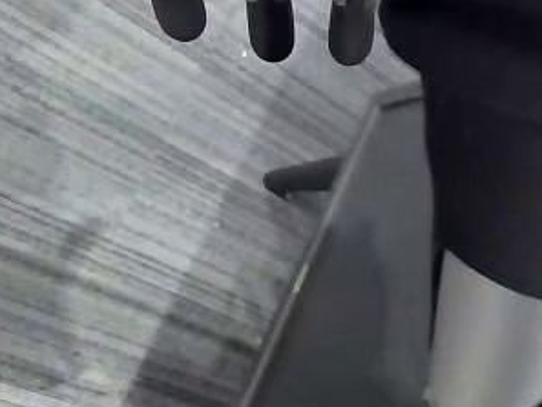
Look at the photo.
1. Say whether the spot at pixel 307,156 is located less than 160 cm from the camera that shot this. Answer yes or no.
Yes.
2. 50 cm — is the spot at pixel 422,141 closer than that to the camera? Answer yes or no.
Yes.
3. The spot at pixel 207,181 and the spot at pixel 502,148: distance? Reply in plain English.
The spot at pixel 502,148 lies at a distance from the spot at pixel 207,181 of about 57.5 cm.
4. Could you tell me how far apart the spot at pixel 422,141 and the spot at pixel 161,106 really are? Reply in plain English.
distance from the spot at pixel 422,141 to the spot at pixel 161,106 is roughly 34.1 cm
5. Which has the larger depth value, the spot at pixel 161,106 or the spot at pixel 427,302? Reply in plain English.
As for the spot at pixel 161,106 and the spot at pixel 427,302, the farther away is the spot at pixel 161,106.
6. Camera distance of the spot at pixel 502,148? Reply in plain English.
Along the camera's viewing axis, the spot at pixel 502,148 is 5.6 cm out.
7. Depth reading at the spot at pixel 535,198? Reply in plain English.
The camera sees the spot at pixel 535,198 at a depth of 5.7 cm.
